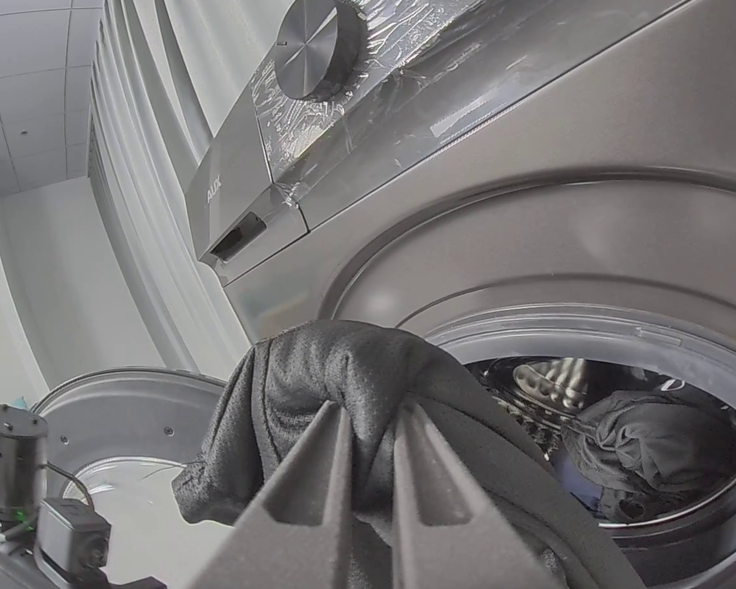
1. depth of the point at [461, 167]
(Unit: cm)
about 14.0 cm
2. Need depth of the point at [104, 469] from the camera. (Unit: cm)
about 28.4 cm
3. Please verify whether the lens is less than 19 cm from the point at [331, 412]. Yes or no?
yes
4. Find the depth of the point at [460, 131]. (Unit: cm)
about 13.0 cm
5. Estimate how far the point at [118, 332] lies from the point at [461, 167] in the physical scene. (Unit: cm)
about 422.1 cm
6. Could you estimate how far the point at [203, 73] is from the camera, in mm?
about 1020 mm
